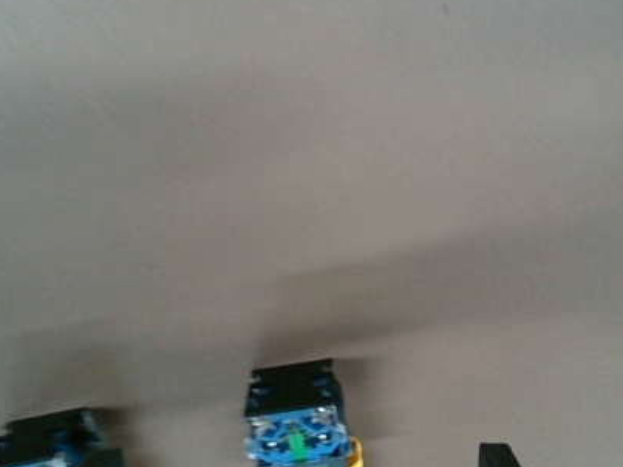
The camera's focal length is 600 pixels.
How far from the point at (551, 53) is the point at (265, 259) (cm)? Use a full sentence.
The segment joining the point at (265, 259) and the point at (551, 53) has a length of 12.0 cm.
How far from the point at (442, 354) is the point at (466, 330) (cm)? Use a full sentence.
The segment joining the point at (466, 330) and the point at (442, 354) has a length of 1.4 cm.
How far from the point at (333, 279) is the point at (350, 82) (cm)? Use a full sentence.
The segment joining the point at (350, 82) and the point at (333, 279) has a length of 7.2 cm.
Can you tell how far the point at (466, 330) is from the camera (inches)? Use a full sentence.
The z-distance from the camera to the point at (466, 330) is 9.1 in.
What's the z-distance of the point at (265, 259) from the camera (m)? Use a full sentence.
The z-distance from the camera to the point at (265, 259) is 0.219 m.
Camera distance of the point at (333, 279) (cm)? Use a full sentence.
Measured from the camera, the point at (333, 279) is 22.2 cm away.
